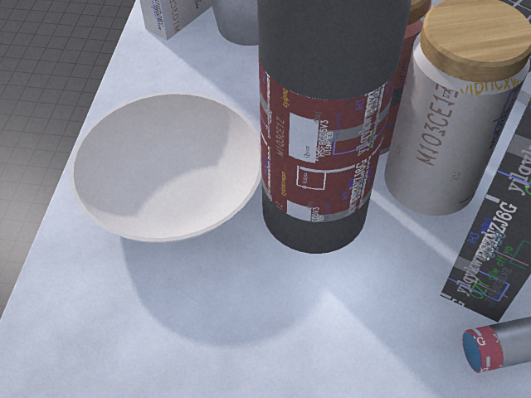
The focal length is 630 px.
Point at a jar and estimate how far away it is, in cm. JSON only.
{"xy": [455, 102], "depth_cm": 35.9}
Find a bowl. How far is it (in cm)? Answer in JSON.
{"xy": [166, 167], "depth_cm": 47.9}
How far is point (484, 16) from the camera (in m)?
0.360
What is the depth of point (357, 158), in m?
0.360
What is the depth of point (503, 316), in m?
0.407
